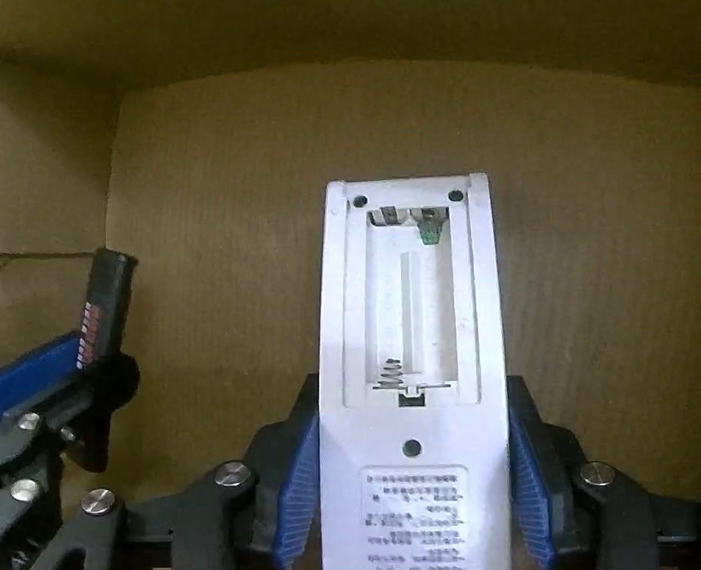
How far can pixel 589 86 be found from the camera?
109 mm

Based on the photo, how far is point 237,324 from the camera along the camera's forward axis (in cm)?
16.4

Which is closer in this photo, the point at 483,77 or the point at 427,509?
the point at 427,509

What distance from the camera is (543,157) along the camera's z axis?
0.12m

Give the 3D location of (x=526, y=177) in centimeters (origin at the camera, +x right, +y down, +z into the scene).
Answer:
(4.8, -3.0, 11.9)

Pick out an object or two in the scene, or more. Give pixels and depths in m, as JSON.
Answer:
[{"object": "box", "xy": [646, 203], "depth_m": 0.105}, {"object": "white remote control", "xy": [418, 352], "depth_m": 0.112}, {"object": "lighter", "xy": [107, 292], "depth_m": 0.135}]

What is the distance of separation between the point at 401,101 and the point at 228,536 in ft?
0.40

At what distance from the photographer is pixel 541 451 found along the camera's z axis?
86mm

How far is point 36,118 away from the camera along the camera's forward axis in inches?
5.83

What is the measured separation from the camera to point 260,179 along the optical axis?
0.509ft

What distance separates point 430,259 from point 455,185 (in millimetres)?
21

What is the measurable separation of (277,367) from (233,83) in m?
0.10

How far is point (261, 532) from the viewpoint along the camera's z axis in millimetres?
73

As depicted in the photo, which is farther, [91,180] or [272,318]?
[91,180]

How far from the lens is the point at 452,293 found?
0.11m

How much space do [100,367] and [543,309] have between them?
13.6 centimetres

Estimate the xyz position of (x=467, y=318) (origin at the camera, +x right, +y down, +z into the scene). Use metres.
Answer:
(0.028, 0.008, 0.108)

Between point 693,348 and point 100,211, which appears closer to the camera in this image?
point 693,348
